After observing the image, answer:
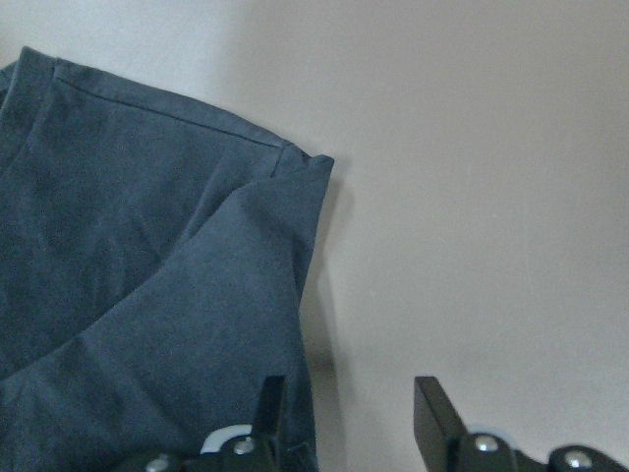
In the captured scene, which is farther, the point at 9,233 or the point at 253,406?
the point at 9,233

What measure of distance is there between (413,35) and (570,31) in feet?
0.264

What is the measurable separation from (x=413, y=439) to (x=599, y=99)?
0.179m

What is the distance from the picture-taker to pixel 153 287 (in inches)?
7.55

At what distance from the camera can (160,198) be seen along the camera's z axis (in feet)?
0.688

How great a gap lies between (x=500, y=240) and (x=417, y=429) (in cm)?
9.5

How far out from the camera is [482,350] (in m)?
0.181

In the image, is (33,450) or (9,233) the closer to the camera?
(33,450)

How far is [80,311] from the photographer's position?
7.69 inches

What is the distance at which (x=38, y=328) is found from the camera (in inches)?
7.61

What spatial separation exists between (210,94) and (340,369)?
149 millimetres

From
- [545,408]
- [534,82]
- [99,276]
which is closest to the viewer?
[545,408]

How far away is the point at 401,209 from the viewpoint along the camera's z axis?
0.664ft

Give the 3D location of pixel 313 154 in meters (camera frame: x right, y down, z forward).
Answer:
(-0.001, -0.038, 0.216)

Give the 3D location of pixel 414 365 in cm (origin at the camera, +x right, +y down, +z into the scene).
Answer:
(3.9, 5.1, 17.8)

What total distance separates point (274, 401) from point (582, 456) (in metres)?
0.076

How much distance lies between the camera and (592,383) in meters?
0.174

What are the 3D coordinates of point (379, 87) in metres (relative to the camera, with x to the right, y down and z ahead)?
(0.032, -0.074, 0.227)

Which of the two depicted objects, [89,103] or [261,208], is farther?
[89,103]

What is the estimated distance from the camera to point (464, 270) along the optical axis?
0.191m

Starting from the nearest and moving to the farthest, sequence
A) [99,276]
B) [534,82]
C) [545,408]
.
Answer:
[545,408] < [99,276] < [534,82]

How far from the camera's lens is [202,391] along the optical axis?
7.02 inches

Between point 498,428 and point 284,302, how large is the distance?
0.094m
